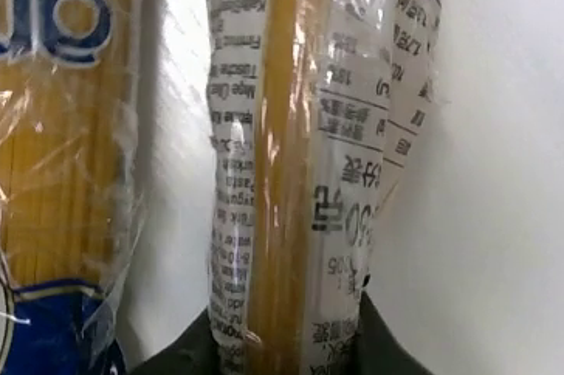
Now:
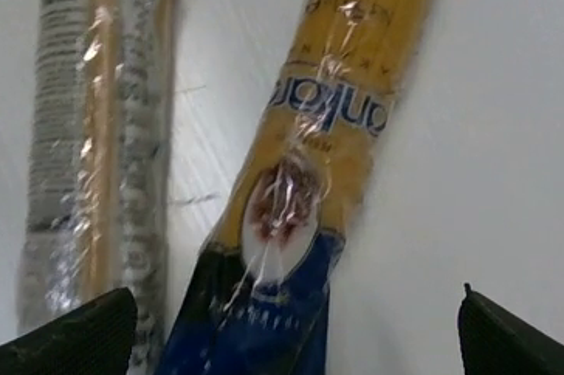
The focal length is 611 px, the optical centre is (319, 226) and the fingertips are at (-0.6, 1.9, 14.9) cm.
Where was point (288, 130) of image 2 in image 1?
out of view
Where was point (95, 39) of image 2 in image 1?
out of view
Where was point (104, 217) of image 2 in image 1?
out of view
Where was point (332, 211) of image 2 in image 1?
[37, 250]
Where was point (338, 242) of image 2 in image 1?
[85, 295]
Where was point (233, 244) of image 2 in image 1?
out of view
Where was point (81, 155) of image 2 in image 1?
out of view
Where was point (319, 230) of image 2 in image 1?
[17, 295]
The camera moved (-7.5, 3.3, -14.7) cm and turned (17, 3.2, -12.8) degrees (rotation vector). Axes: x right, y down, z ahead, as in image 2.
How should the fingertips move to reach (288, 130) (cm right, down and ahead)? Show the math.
Match in image 1: out of view, so can't triangulate
Depth ~ 26.1 cm
Right of the camera = (x - centre x) * depth / focal length = (288 - 319) * 26.1 / 611 = -1.3 cm
Down from the camera = (y - centre y) * depth / focal length = (130 - 226) * 26.1 / 611 = -4.1 cm
Offset = (right, down, depth) - fingertips = (-1.3, -4.1, 26.1) - (-0.6, 1.9, 14.9) = (-0.7, -6.0, 11.2) cm
Between the fingers? no
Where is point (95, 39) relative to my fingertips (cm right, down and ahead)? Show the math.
Match in image 1: out of view, so can't triangulate
Depth ~ 25.3 cm
Right of the camera = (x - centre x) * depth / focal length = (95 - 319) * 25.3 / 611 = -9.3 cm
Down from the camera = (y - centre y) * depth / focal length = (39 - 226) * 25.3 / 611 = -7.7 cm
Offset = (right, down, depth) - fingertips = (-9.3, -7.7, 25.3) - (-0.6, 1.9, 14.9) = (-8.7, -9.6, 10.4) cm
Between the fingers? no
